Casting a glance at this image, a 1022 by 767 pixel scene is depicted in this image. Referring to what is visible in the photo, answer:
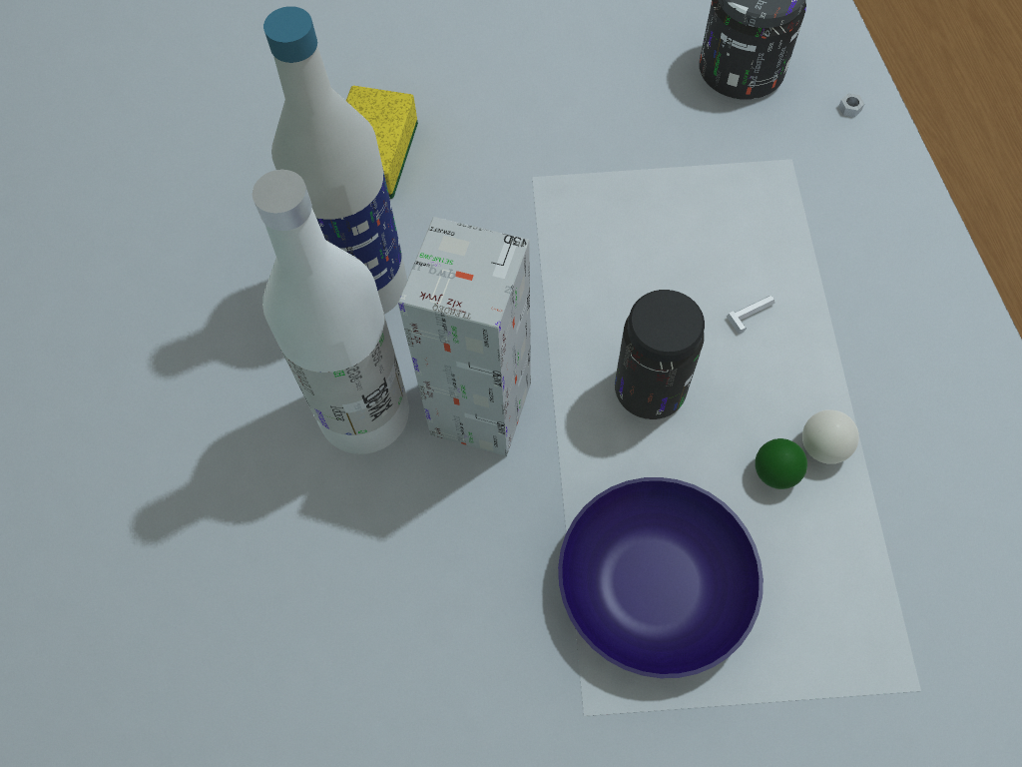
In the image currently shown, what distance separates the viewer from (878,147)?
0.925 meters

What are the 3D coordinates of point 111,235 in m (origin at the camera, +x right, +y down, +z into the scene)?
(-0.369, -0.137, 0.900)

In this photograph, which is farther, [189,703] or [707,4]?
[707,4]

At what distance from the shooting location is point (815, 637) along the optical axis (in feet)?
2.385

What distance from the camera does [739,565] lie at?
0.735 meters

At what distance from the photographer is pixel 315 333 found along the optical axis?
2.049ft

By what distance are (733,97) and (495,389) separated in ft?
1.463

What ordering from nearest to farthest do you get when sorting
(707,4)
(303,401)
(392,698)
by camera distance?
(392,698)
(303,401)
(707,4)

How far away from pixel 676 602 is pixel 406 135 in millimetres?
490

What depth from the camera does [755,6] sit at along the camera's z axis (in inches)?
33.97

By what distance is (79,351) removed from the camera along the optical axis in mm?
848

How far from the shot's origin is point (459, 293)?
2.014 feet

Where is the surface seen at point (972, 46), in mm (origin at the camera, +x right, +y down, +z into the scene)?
(967, -705, 2043)

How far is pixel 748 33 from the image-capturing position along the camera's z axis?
2.870ft

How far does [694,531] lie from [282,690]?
1.088ft

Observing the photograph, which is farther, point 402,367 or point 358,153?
point 402,367

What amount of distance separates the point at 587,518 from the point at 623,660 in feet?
0.356
